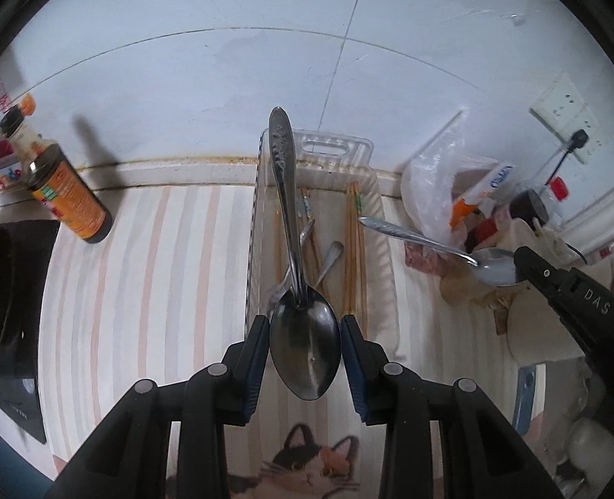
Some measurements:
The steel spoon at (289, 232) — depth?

Approx. 4.6in.

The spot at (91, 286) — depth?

Approx. 9.9in.

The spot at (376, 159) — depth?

Approx. 12.8in.

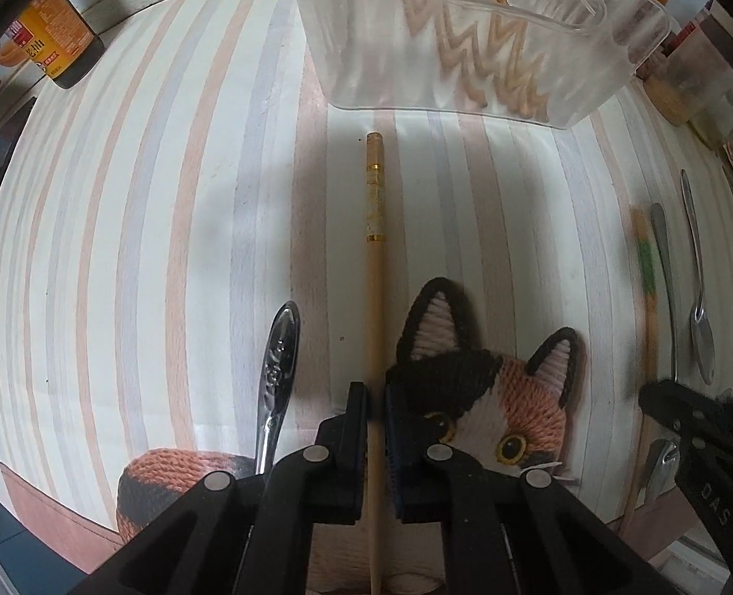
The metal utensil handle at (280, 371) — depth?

Approx. 4.9in.

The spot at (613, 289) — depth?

Approx. 5.1in.

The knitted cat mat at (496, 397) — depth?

Approx. 4.8in.

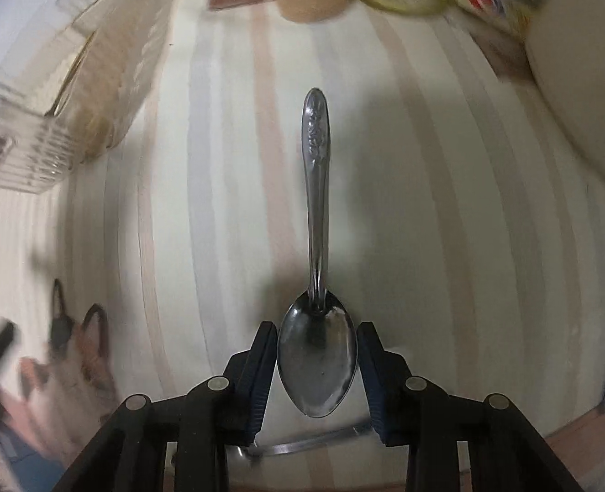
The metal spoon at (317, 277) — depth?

Approx. 4.3in.

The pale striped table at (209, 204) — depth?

Approx. 5.2in.

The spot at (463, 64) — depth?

Approx. 4.6in.

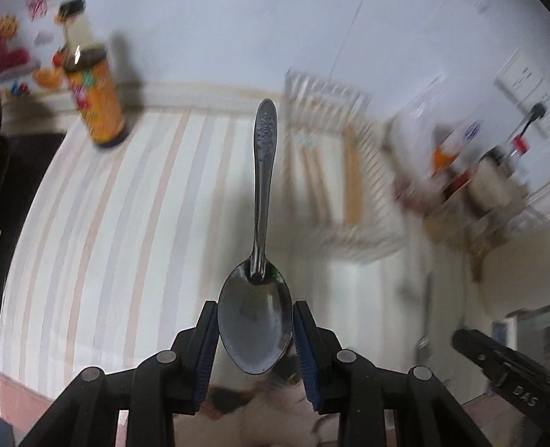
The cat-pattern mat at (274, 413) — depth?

Approx. 9.1in.

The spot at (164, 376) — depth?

Approx. 2.4in.

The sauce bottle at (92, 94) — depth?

Approx. 9.0in.

